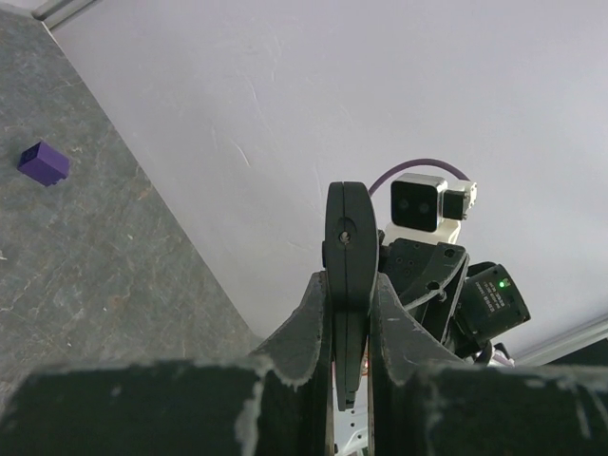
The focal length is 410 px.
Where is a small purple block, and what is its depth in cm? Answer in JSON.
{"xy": [42, 163], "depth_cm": 49.5}
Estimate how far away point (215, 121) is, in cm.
76.1
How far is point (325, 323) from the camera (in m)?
0.098
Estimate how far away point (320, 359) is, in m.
0.081
